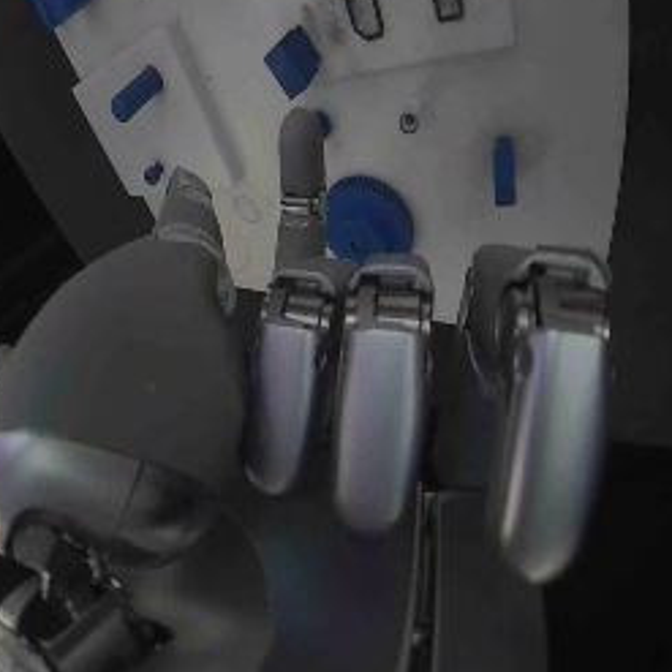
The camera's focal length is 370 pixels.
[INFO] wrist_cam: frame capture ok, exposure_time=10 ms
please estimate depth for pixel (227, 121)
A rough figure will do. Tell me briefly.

Pixel (227, 121) sits about 23 cm away.

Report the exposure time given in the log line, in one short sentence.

The exposure time is 10 ms.

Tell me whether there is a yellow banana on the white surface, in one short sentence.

No, there is no yellow banana on the white surface.

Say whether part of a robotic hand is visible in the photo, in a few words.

Yes, a robotic hand is visible.

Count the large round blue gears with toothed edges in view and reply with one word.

One

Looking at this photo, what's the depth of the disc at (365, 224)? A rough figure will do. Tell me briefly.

22 cm from the camera.

